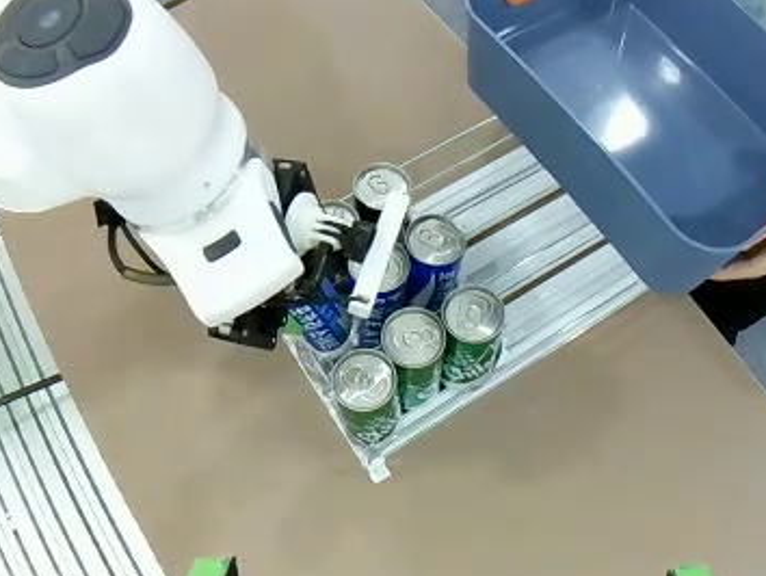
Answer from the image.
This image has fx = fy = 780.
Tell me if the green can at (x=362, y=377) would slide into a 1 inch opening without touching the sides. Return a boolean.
False
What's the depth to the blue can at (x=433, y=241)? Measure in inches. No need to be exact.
25
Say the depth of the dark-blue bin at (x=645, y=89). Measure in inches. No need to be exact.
24
